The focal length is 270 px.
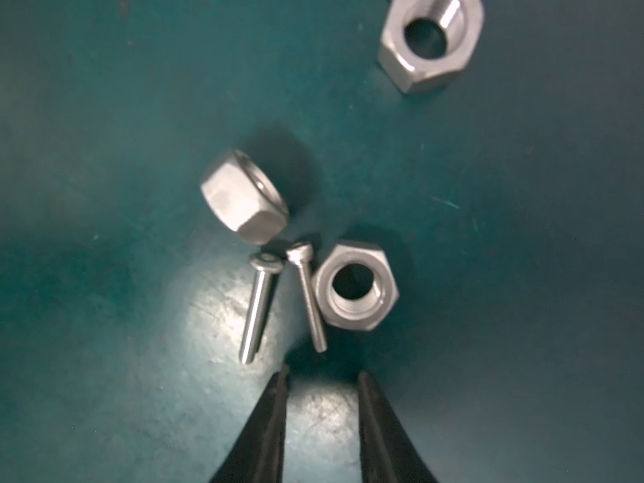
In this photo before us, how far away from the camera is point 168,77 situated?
8.8cm

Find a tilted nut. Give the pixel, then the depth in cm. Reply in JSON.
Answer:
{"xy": [246, 196], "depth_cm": 6.8}

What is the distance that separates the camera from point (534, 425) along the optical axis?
3.88 inches

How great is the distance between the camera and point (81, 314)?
10.3cm

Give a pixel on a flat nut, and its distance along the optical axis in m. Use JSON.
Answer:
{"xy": [354, 286], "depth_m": 0.094}

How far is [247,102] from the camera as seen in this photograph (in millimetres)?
88

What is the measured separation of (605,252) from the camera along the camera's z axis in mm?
89

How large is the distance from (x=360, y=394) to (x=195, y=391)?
6.4 centimetres

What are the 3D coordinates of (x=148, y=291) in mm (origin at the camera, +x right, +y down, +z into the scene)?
(-64, 17, 100)

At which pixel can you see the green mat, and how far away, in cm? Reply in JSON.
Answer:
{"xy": [46, 125], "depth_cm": 9.3}

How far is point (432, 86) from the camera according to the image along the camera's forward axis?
8.2cm

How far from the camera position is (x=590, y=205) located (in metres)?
0.09

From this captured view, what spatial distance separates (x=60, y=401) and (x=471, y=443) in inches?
6.28

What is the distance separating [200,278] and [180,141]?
0.04 metres

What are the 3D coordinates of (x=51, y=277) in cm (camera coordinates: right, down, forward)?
(-10.2, 1.3, 10.1)

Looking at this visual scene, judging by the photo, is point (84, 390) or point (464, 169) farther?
point (84, 390)

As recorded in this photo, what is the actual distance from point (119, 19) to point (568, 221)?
0.16 meters

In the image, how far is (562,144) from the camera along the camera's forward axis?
3.34 inches
